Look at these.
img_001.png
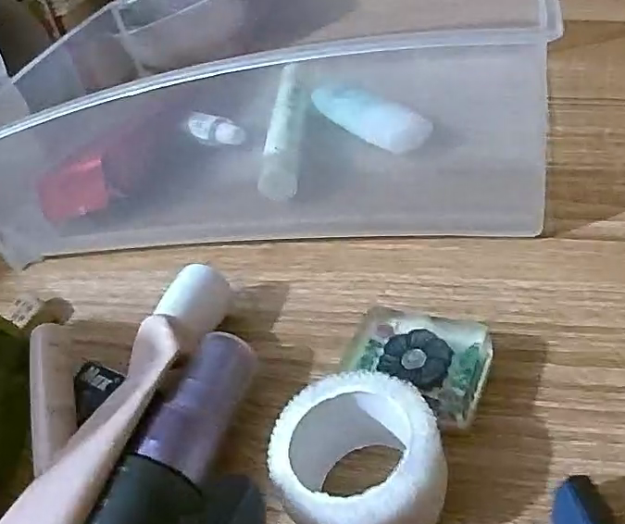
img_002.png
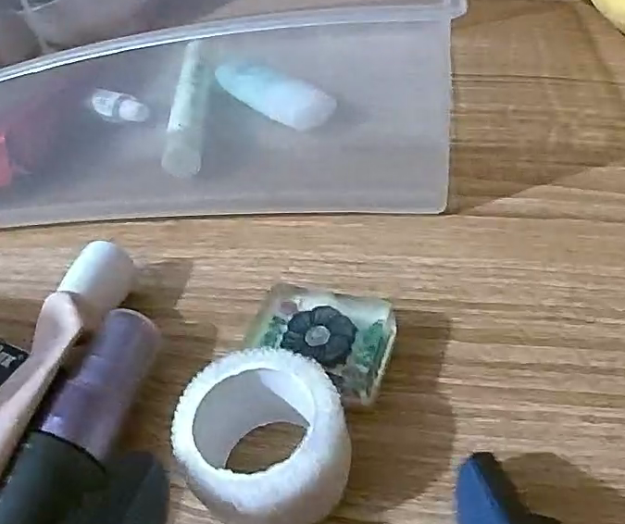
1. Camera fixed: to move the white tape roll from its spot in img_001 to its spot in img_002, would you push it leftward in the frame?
yes
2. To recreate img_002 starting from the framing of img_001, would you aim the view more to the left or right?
right
